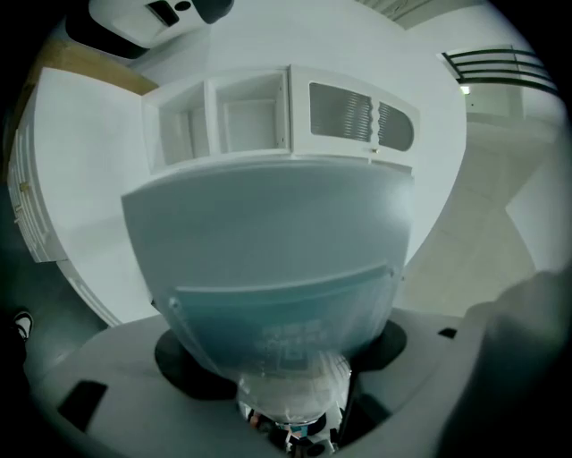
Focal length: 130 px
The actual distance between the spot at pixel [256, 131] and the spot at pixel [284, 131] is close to 0.250 meters.
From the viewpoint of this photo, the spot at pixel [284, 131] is 0.391 meters away.
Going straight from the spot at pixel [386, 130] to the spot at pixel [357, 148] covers 0.194 meters.
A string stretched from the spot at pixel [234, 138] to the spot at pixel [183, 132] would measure 0.254 meters.
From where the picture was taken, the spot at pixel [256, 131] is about 0.547 meters away.
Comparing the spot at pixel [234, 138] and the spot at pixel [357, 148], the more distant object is the spot at pixel [234, 138].
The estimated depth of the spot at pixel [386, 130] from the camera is 0.411 meters.
